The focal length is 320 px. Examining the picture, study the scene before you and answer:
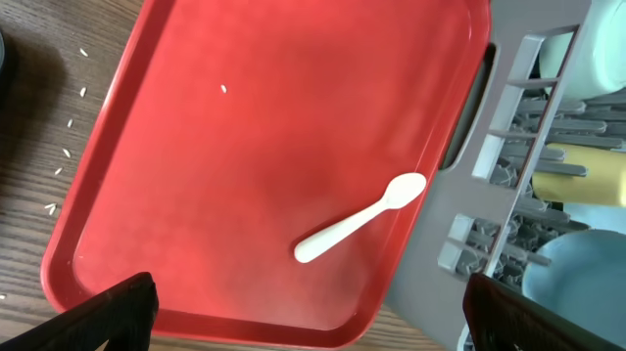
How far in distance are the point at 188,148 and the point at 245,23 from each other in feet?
0.348

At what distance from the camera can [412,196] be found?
0.337 m

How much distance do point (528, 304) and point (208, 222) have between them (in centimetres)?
23.3

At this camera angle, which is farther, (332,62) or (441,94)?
(441,94)

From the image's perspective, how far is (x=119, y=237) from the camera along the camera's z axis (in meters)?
0.234

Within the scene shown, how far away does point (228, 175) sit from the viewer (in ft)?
0.857

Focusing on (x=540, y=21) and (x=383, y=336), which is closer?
(x=540, y=21)

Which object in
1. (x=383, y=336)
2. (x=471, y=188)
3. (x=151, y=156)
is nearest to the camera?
(x=151, y=156)

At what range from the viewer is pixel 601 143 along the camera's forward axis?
1.166 feet

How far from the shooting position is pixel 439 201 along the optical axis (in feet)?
1.104

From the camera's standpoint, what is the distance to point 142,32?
21.1 centimetres

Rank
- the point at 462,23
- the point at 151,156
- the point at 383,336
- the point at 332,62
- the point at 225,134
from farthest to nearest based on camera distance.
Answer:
1. the point at 383,336
2. the point at 462,23
3. the point at 332,62
4. the point at 225,134
5. the point at 151,156

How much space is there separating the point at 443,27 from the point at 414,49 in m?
0.044

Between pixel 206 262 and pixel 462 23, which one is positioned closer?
pixel 206 262

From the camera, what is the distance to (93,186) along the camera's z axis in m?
0.218

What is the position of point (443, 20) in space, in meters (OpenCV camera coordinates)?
(0.135, -0.162, 0.328)

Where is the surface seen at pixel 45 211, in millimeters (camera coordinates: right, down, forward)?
(-183, 25, 214)

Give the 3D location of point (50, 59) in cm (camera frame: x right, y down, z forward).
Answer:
(-16.8, -7.4, 20.1)

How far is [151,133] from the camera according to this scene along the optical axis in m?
0.231

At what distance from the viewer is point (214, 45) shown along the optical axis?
0.239m

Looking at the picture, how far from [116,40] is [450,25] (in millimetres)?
310

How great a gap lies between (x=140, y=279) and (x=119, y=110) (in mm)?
170

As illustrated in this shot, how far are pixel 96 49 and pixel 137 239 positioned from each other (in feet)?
0.449
